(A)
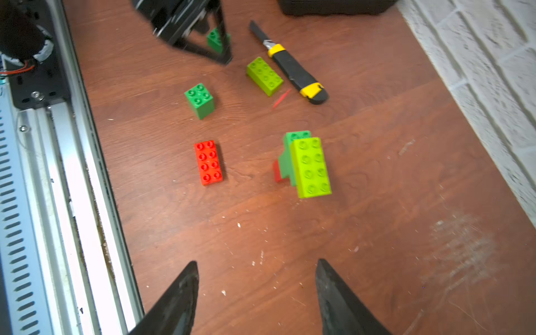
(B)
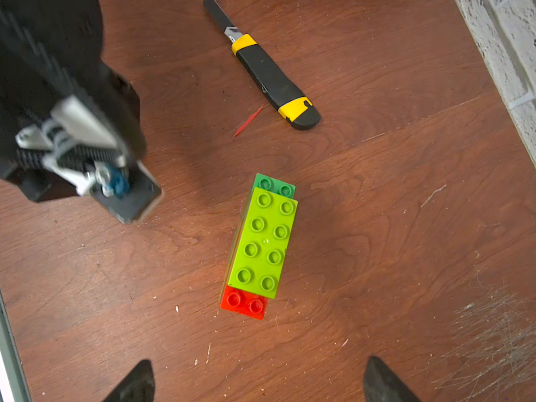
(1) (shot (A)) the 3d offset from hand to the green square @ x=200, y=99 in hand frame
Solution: Left: 3.7 inches, up: 1.6 inches, forward: 9.3 inches
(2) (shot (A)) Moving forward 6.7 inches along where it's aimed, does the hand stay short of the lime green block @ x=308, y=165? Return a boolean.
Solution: False
